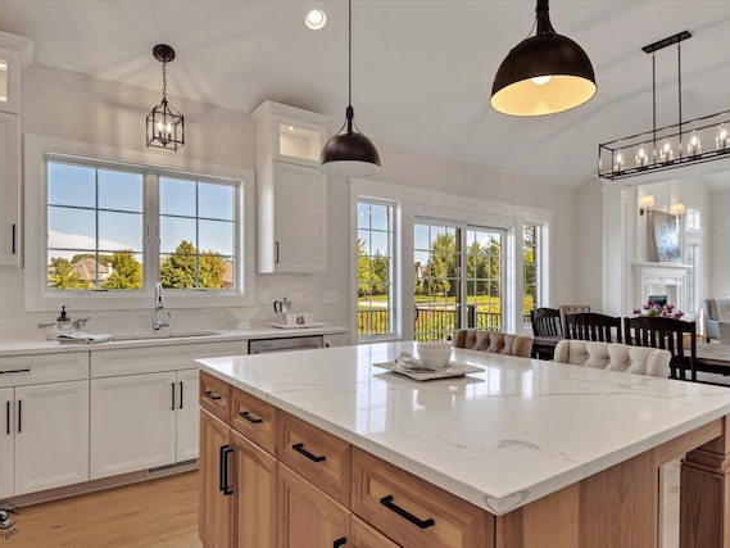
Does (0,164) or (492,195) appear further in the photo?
(492,195)

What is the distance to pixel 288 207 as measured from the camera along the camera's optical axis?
3.84 m

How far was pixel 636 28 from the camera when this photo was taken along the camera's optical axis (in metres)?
3.74

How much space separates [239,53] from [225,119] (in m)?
0.61

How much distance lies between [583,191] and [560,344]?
5145mm

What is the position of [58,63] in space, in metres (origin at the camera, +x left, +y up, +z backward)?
(2.02, 1.39, -3.21)

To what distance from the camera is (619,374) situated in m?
1.74

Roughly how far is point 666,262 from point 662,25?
454 centimetres

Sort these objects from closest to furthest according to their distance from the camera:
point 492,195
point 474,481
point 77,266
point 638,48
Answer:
point 474,481 → point 77,266 → point 638,48 → point 492,195

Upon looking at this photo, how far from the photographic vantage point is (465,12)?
3410 mm

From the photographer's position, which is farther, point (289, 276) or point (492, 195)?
point (492, 195)

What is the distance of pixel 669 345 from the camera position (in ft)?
10.6

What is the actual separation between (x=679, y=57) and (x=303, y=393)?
4.44m

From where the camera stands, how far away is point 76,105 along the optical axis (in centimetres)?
331

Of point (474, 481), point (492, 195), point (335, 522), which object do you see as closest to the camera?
point (474, 481)

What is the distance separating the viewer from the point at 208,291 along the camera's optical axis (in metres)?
3.85

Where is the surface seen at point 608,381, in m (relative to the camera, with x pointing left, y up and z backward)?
(-0.83, -0.37, -1.61)

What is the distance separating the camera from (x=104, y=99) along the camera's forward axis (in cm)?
341

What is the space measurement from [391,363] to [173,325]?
7.62 ft

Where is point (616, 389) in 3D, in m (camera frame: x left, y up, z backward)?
(-0.79, -0.36, -1.50)

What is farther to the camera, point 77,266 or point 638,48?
point 638,48

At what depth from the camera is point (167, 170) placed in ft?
12.0

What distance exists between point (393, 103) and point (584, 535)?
390cm
